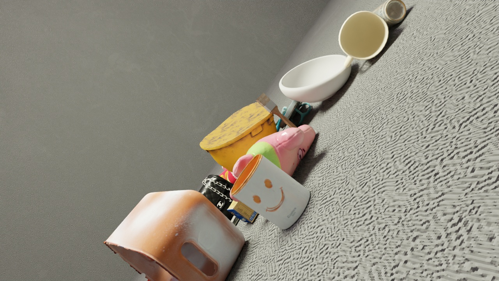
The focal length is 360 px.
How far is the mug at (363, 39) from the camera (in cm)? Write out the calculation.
Opposite edges: (363, 10), (363, 59)
Real size ≈ 10.6 cm
Size in pixels = 59 − 10 = 49 px
Distance from the camera = focal length × real size / size in pixels = 360 × 10.6 / 49 = 77.9 cm
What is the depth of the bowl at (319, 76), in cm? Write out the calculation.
Opposite edges: (283, 94), (350, 66)
Real size ≈ 17.7 cm
Size in pixels = √((350 − 283)² + (94 − 66)²) = 73 px
Distance from the camera = focal length × real size / size in pixels = 360 × 17.7 / 73 = 87.3 cm
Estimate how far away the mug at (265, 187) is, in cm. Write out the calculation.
Opposite edges: (240, 173), (303, 212)
Real size ≈ 12.2 cm
Size in pixels = √((303 − 240)² + (212 − 173)²) = 74 px
Distance from the camera = focal length × real size / size in pixels = 360 × 12.2 / 74 = 59.4 cm
